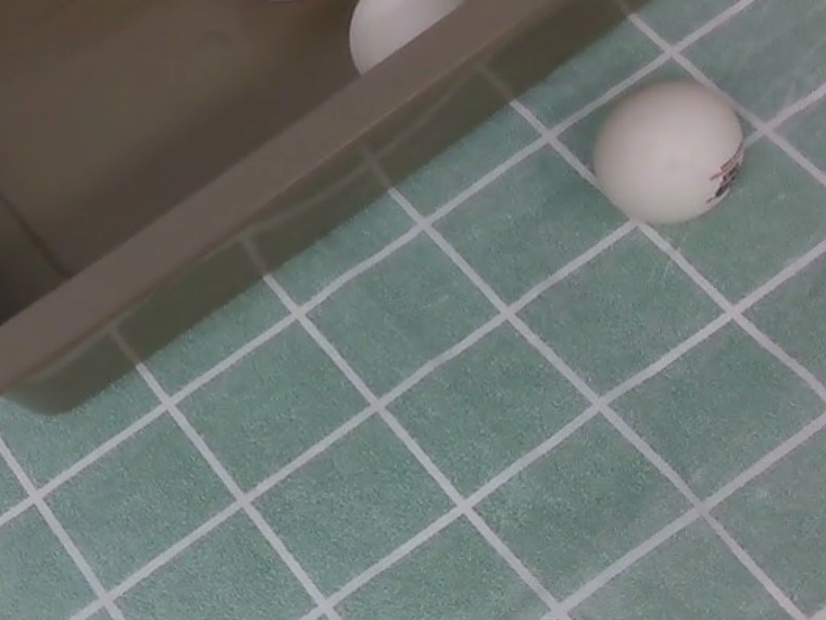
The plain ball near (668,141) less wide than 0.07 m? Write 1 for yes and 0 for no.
1
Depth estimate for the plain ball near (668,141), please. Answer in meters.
0.389 m
